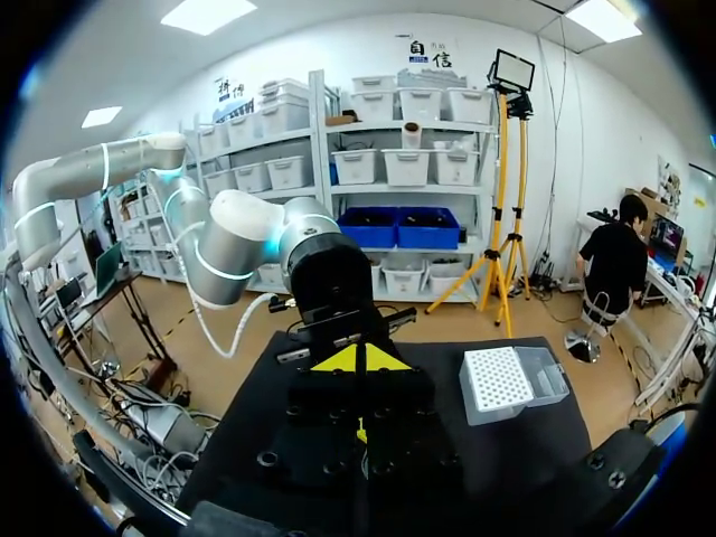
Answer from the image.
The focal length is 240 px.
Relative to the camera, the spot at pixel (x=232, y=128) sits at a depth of 1.4 m.
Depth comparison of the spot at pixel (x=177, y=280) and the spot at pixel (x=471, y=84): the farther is the spot at pixel (x=177, y=280).
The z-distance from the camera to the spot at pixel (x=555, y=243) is 1.8 m.
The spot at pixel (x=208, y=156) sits 1.5 m from the camera.
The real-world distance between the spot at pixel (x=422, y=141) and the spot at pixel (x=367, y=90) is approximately 0.6 m.
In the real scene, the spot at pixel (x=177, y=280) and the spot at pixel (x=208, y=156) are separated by 1.7 m, point to point.
